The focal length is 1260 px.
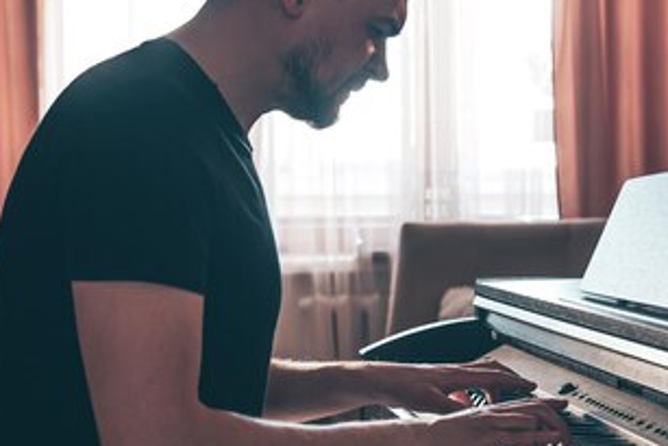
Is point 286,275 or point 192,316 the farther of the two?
point 286,275

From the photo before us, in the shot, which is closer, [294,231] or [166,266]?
[166,266]

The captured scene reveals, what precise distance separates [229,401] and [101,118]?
0.32 m

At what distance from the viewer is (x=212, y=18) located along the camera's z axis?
1424 millimetres

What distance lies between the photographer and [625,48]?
4.42 metres

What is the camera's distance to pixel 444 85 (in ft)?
14.5

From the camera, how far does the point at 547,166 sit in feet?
14.7

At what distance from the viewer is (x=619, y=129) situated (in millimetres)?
4419

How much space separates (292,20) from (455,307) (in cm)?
228

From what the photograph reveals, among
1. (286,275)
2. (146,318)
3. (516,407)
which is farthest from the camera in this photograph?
(286,275)

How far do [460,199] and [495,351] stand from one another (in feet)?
7.68

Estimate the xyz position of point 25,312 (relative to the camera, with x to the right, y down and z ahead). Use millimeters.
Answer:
(-304, 89, 1264)

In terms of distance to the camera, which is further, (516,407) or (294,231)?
(294,231)

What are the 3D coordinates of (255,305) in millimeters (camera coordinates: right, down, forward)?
(-82, 87, 1329)

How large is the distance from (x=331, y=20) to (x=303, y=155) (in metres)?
2.98

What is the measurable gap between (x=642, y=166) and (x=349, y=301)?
1158 mm

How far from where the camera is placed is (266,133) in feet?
14.4

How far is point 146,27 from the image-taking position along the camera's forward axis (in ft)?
14.7

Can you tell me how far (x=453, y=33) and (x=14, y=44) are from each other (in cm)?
151

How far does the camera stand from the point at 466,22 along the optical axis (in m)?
4.41

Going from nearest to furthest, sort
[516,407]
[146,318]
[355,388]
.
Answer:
[146,318] → [516,407] → [355,388]

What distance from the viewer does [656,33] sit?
14.5ft

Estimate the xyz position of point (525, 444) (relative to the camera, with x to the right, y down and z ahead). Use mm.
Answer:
(202, 235, 1309)
